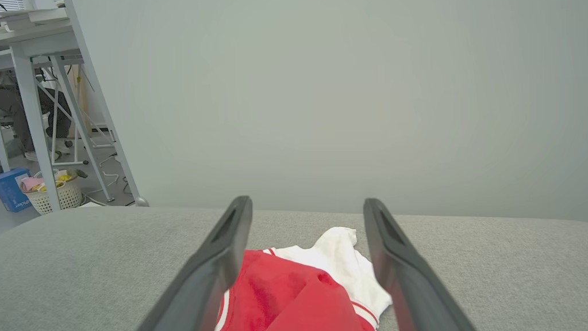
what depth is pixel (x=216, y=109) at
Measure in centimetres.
Estimated at 63.2 centimetres.
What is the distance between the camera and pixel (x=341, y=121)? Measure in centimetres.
The camera is 56.0 centimetres from pixel (x=341, y=121).
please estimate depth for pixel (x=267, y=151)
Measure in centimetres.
Around 63.6 centimetres.
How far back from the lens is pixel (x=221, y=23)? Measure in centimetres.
Around 55.7 centimetres.
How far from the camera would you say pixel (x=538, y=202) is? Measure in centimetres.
Approximately 50.9 centimetres.
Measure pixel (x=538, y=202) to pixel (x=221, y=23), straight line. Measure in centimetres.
Best guess: 69.0 centimetres.
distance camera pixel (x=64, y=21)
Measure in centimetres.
Somewhere near 74.7 centimetres.
